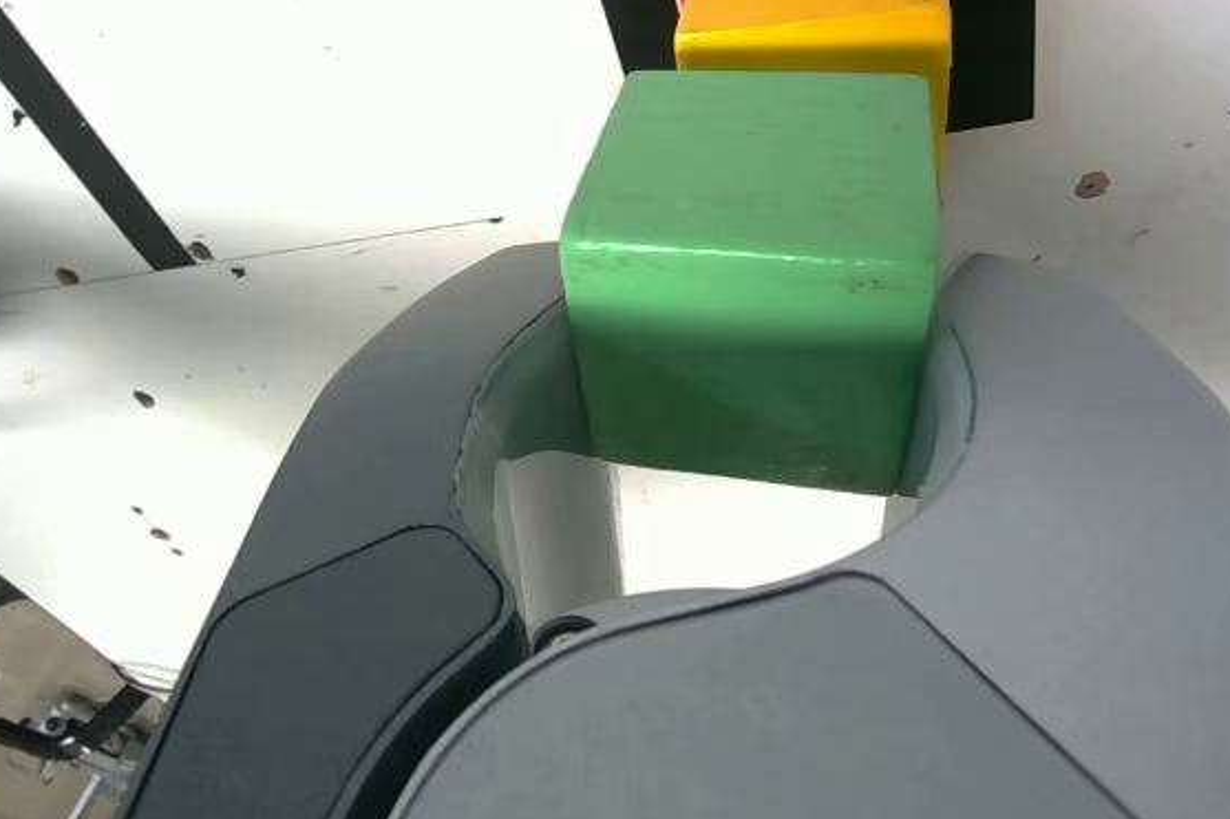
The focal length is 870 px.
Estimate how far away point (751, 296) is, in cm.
9.3
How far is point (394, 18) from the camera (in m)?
0.225
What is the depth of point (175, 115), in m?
0.259
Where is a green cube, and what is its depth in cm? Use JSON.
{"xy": [749, 235], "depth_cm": 9.2}
